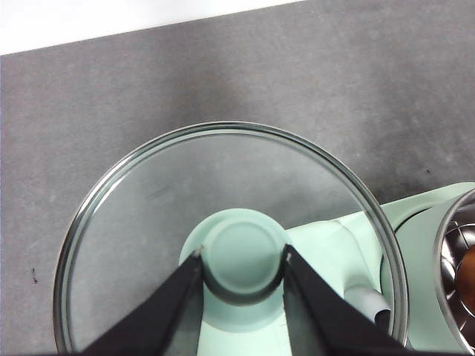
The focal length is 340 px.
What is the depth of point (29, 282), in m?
0.344
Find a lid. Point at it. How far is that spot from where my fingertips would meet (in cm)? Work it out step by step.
Where the fingertips would meet: at (245, 259), depth ≈ 12.3 cm
Lid: at (287, 192), depth ≈ 37.6 cm
Ahead = object depth - fingertip depth = 37.6 - 12.3 = 25.3 cm
Right of the fingertips ≈ 4.9 cm
Down from the fingertips ≈ -1.4 cm
Total distance = sqrt(ahead^2 + right^2 + down^2) = sqrt(25.3^2 + 4.9^2 + (-1.4)^2) = 25.8 cm
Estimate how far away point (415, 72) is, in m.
0.460
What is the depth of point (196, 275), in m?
0.102
